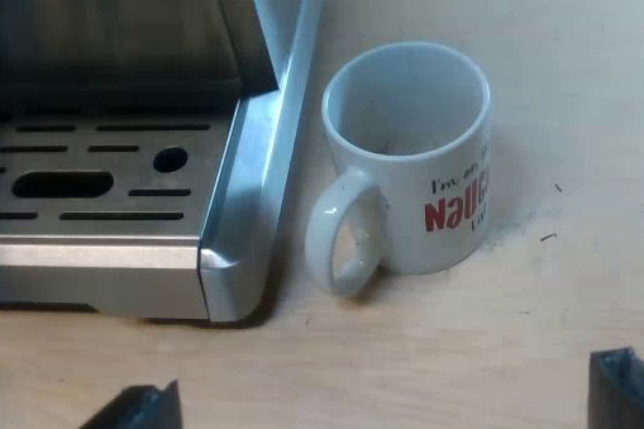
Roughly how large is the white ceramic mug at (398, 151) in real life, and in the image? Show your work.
Actual size ≈ 12.2 cm
Edge pixels: (396, 271), (401, 43)
Apparent size = sqrt((401 - 396)^2 + (271 - 43)^2) = 228 px
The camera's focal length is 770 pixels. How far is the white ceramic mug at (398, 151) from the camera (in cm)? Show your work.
Distance from the camera = focal length * actual size / apparent size = 770 * 12.2 / 228 = 41.2 cm
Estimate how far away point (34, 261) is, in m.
0.399
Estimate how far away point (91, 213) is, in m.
0.408
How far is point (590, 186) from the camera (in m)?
0.457
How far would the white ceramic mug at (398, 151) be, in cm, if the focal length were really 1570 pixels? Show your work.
Distance from the camera = focal length * actual size / apparent size = 1570 * 12.2 / 228 = 84.0 cm
